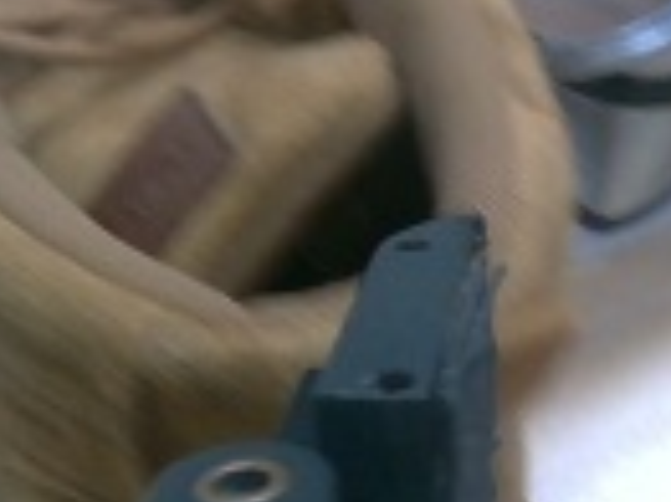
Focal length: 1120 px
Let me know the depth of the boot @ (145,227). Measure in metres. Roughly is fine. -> 0.19
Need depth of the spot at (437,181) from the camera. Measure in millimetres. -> 166
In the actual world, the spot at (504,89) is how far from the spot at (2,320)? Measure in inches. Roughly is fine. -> 3
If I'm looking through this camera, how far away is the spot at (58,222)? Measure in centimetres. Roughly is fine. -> 19
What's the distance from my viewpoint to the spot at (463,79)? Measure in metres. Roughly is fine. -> 0.16
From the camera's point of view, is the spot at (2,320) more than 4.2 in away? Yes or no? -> yes
